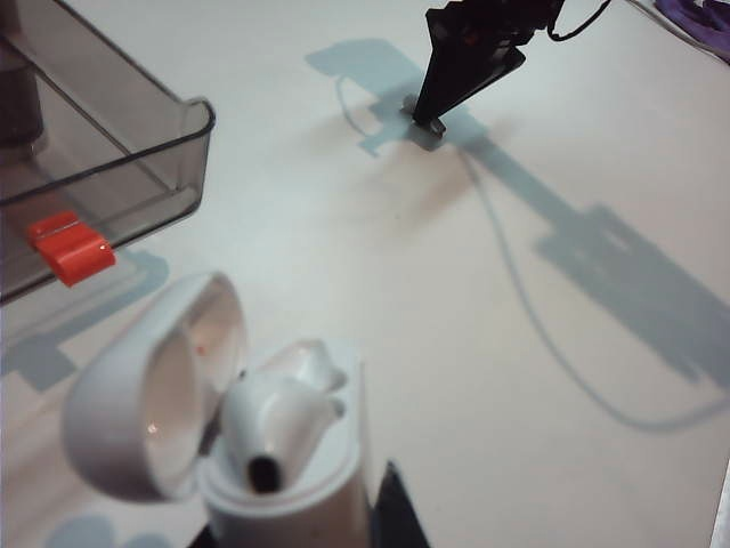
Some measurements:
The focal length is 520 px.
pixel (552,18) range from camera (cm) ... 34.0
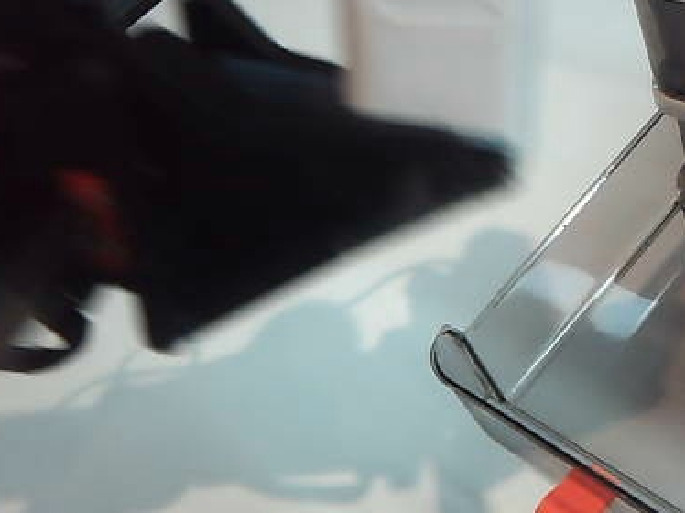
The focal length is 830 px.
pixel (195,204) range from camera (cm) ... 18.3
